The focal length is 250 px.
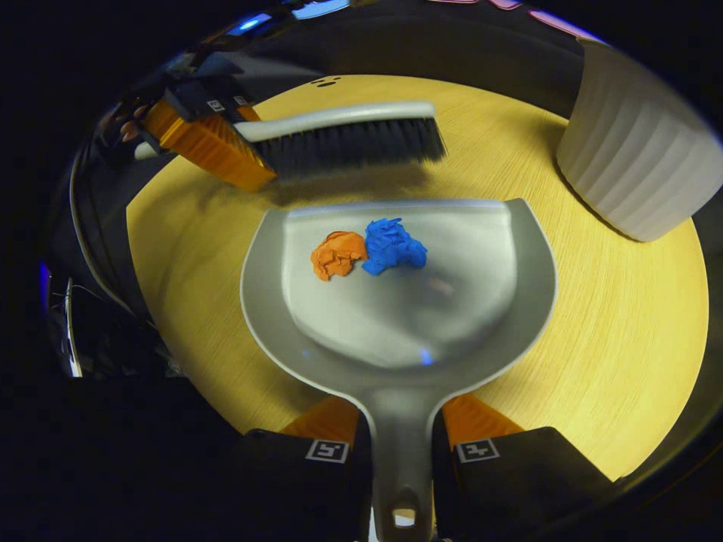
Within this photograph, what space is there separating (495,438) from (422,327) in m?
0.095

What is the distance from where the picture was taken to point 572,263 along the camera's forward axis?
138 mm

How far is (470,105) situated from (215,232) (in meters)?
0.403

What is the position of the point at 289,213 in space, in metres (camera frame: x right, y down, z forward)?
(-0.063, -0.055, 0.194)

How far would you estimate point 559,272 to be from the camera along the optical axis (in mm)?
139

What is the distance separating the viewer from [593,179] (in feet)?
0.380

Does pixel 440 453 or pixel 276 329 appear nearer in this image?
pixel 440 453

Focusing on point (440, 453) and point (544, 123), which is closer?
point (440, 453)

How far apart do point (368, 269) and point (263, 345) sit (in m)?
0.089

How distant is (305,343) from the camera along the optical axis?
0.152 m

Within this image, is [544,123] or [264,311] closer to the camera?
[264,311]

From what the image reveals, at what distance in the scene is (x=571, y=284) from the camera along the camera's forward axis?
0.433ft

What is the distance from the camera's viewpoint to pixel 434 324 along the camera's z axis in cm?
14.6

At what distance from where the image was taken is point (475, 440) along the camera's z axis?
60 millimetres

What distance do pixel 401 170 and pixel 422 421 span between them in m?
0.226

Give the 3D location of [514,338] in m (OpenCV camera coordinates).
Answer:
(0.086, 0.044, 0.113)

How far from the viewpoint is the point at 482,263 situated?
0.500 feet
